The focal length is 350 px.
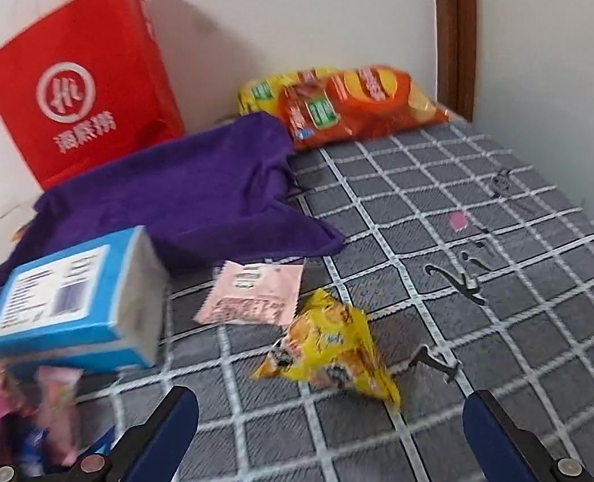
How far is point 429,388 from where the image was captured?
0.17 meters

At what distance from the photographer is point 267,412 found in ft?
0.59

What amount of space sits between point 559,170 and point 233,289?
468 mm

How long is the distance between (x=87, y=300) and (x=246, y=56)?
455mm

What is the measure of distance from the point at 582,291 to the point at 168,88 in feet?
1.83

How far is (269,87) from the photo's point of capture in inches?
17.85

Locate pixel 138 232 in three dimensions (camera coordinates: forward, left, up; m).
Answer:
(0.237, 0.114, 0.009)

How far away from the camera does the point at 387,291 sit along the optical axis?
22.6 cm

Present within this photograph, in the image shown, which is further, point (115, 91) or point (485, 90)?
point (485, 90)

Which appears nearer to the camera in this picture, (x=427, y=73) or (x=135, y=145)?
(x=135, y=145)

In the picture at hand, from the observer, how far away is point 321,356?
16.2cm

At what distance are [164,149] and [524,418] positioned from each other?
1.487 ft

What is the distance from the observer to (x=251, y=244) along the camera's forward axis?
0.27 m

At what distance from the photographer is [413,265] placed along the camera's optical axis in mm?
238

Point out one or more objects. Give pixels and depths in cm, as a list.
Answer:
- yellow packet (329, 348): 15.8 cm
- pale pink sachet (250, 298): 22.3 cm

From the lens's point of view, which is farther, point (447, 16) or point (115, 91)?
point (447, 16)

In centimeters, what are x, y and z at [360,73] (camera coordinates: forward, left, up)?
(39.7, -7.3, 21.1)

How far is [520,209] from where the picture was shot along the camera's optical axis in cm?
26.9
